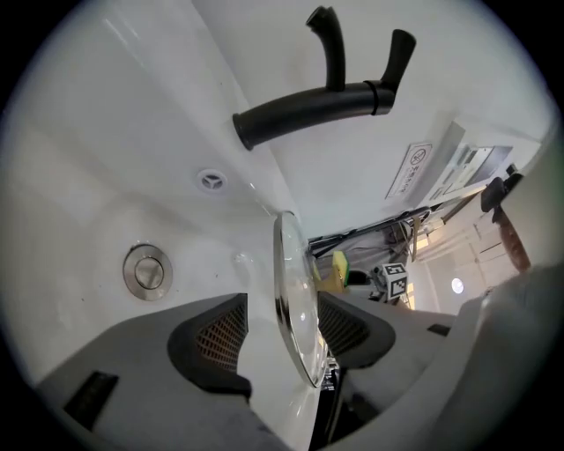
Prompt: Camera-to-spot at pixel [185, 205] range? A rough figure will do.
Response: 13 cm.

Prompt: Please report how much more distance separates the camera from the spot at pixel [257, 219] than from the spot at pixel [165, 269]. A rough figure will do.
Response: 7 cm.

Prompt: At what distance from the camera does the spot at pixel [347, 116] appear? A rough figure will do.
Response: 12 cm.

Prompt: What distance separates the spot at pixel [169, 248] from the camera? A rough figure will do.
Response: 14 cm.

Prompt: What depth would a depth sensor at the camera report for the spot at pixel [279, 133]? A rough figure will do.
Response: 13 cm.

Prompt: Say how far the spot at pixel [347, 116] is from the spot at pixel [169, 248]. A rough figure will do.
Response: 27 cm.

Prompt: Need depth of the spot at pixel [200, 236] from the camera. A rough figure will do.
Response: 18 cm.

